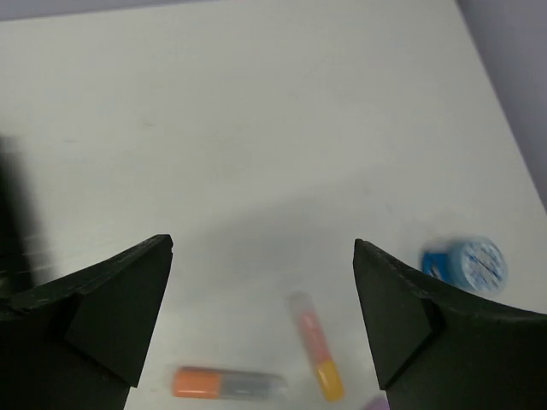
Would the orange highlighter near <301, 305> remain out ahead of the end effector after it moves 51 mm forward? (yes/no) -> yes
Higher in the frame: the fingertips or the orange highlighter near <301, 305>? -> the fingertips
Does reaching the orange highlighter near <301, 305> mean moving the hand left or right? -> right
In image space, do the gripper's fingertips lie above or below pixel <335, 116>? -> below
